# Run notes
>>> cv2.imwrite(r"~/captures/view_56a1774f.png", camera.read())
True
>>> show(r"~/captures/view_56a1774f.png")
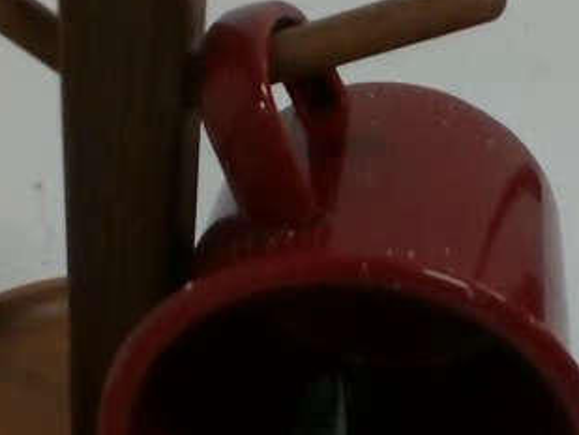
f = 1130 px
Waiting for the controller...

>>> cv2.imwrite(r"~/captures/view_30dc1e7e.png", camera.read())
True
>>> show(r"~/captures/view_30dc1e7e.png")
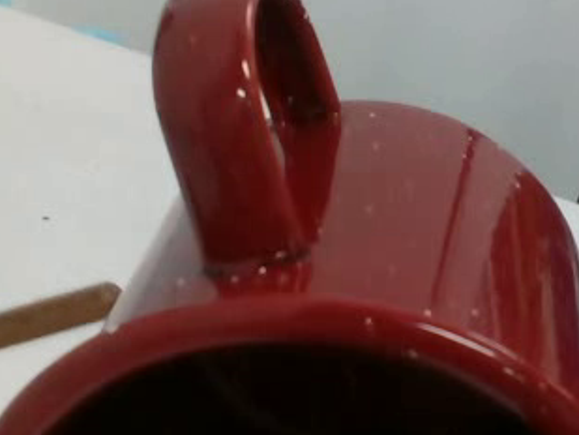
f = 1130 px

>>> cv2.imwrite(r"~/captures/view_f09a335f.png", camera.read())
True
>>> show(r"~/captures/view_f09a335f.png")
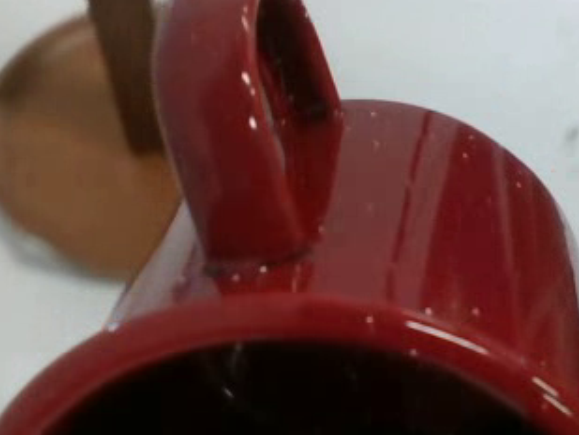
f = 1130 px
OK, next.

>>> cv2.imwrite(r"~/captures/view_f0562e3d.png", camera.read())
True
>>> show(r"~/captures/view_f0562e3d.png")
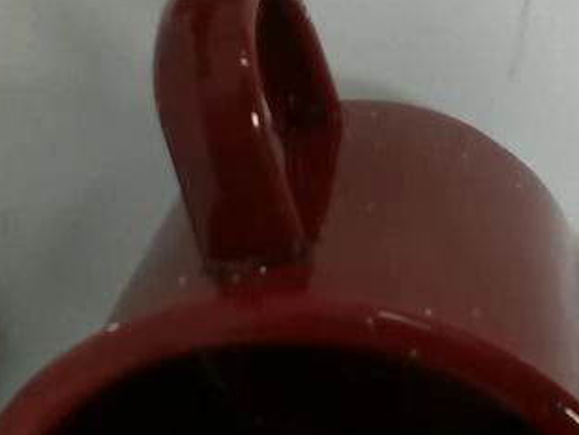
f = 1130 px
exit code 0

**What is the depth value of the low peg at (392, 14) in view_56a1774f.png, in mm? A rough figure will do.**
~208 mm.

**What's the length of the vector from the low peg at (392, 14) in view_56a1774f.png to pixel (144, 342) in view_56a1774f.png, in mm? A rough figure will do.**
~74 mm.

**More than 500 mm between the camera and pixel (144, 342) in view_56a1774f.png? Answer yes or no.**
No.

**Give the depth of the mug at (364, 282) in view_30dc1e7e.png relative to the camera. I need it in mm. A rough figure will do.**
~132 mm.

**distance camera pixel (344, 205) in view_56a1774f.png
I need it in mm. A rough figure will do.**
~209 mm.

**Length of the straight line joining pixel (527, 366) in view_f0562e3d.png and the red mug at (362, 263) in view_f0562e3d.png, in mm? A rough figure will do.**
~24 mm.

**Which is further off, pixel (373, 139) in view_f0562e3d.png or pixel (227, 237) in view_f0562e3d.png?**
Pixel (373, 139) in view_f0562e3d.png.

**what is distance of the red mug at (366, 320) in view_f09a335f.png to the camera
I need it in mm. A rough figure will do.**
~126 mm.

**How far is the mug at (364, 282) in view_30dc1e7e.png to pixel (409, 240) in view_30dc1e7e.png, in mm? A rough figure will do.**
~16 mm.

